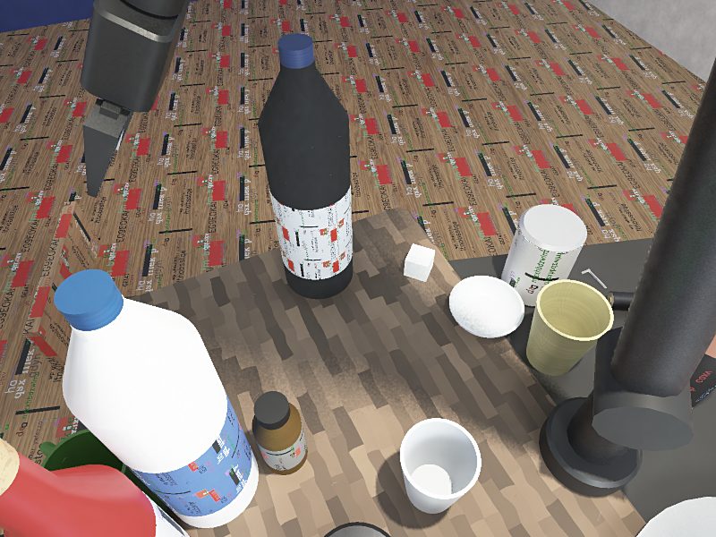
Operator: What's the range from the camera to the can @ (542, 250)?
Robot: about 22.4 inches
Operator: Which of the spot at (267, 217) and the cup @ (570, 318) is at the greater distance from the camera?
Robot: the spot at (267, 217)
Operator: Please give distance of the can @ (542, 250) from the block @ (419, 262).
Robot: about 6.0 inches
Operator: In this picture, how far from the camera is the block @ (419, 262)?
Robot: about 25.8 inches
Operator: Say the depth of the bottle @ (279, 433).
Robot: about 17.9 inches
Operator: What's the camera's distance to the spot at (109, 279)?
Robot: about 11.1 inches
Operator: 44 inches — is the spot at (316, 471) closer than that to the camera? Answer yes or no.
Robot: yes
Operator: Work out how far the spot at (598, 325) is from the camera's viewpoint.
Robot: about 21.6 inches
